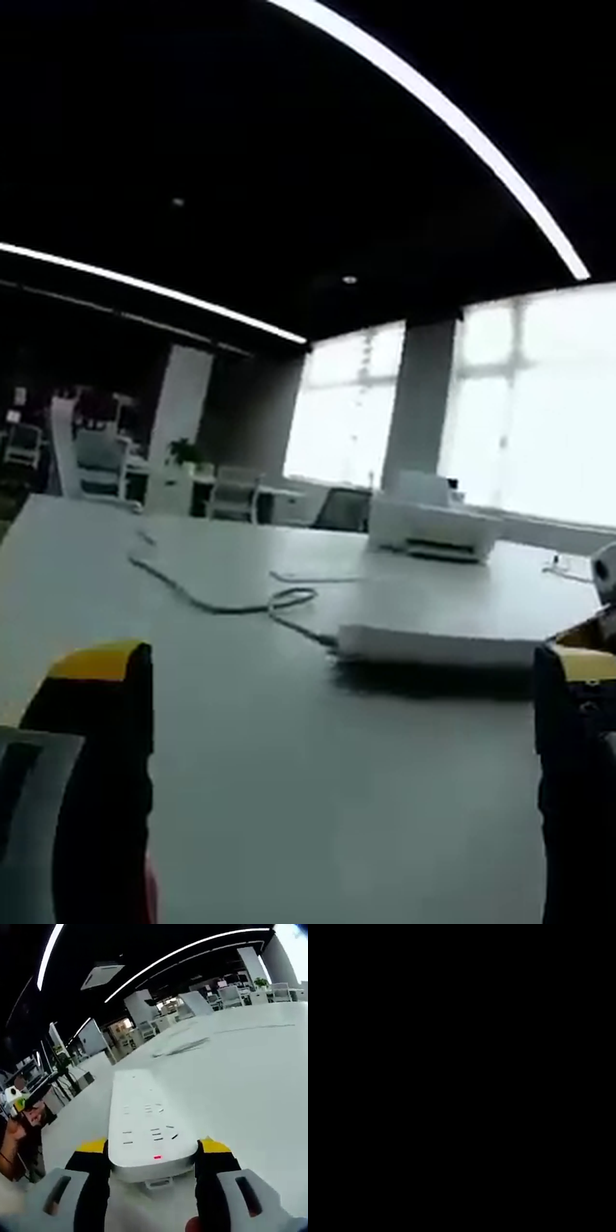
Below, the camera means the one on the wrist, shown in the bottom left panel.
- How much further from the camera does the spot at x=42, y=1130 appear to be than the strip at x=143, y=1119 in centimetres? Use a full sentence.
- With the strip at x=143, y=1119 set to zero depth, the spot at x=42, y=1130 sits at 20.9 centimetres.
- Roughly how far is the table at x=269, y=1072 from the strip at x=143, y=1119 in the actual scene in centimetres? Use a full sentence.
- A straight line from the table at x=269, y=1072 to the strip at x=143, y=1119 would be 19.3 centimetres long.
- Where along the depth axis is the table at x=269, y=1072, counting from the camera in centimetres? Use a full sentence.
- Relative to the camera, the table at x=269, y=1072 sits at a depth of 15.0 centimetres.
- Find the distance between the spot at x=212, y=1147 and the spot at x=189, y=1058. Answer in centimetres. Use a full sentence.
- The distance of the spot at x=212, y=1147 from the spot at x=189, y=1058 is about 25.8 centimetres.
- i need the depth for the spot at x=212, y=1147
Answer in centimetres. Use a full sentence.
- In this image, the depth of the spot at x=212, y=1147 is roughly 8.2 centimetres.
